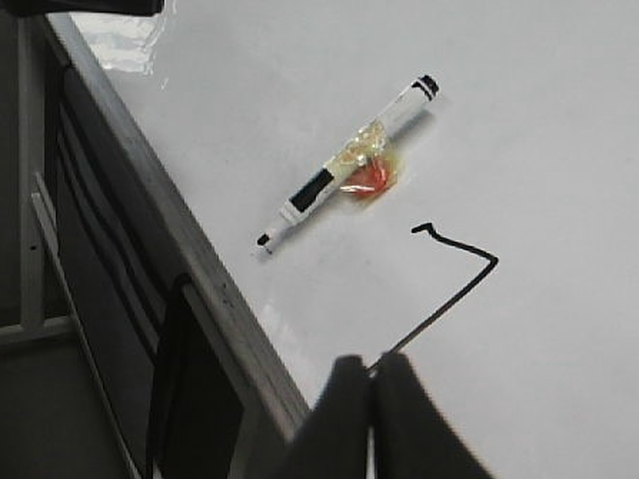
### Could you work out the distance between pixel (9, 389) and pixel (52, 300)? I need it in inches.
6.9 in.

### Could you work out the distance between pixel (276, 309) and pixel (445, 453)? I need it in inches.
12.7 in.

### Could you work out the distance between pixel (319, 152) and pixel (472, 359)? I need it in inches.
6.9 in.

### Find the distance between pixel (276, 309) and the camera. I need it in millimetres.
399 mm.

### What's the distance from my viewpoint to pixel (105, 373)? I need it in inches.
34.9 in.

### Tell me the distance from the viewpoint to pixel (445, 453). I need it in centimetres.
8.0 cm.

